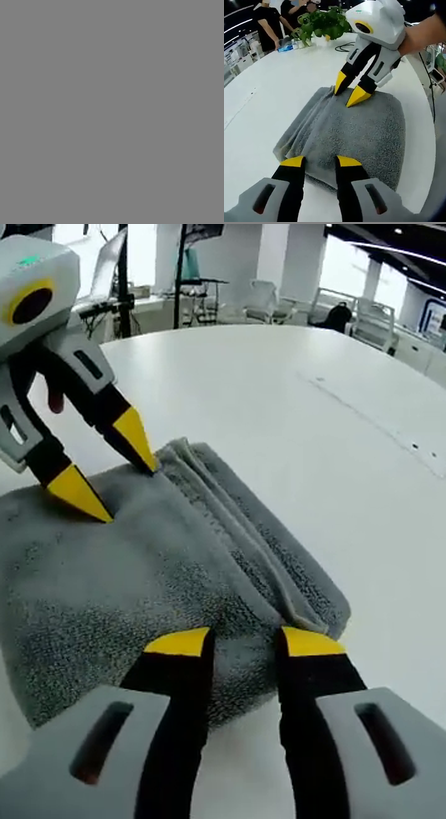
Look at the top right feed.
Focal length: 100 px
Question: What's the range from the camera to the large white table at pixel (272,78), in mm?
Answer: 313 millimeters, roughly.

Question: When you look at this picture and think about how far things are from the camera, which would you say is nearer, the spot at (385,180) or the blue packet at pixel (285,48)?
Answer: Should be the spot at (385,180).

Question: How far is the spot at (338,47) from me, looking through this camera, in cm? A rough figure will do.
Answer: Roughly 52 centimeters from the viewpoint.

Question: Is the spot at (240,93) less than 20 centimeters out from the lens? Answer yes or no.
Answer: No

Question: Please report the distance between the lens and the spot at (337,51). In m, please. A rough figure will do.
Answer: The camera is 0.47 meters from the spot at (337,51).

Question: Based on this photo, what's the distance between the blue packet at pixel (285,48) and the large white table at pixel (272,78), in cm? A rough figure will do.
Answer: 49 centimeters

